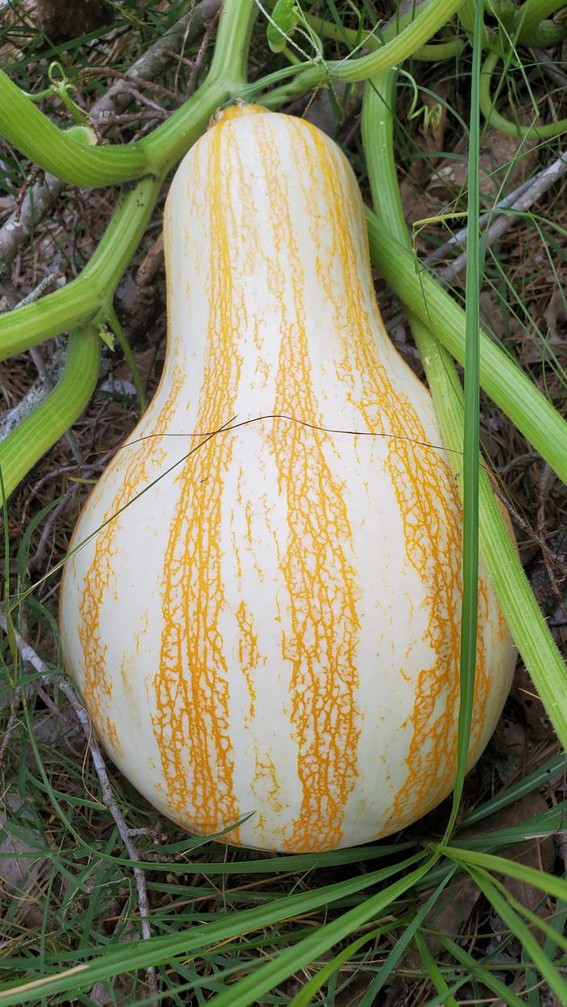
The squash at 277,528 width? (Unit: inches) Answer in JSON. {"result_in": 6.1}
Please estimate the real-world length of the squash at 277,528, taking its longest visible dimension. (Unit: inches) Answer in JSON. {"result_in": 11.8}
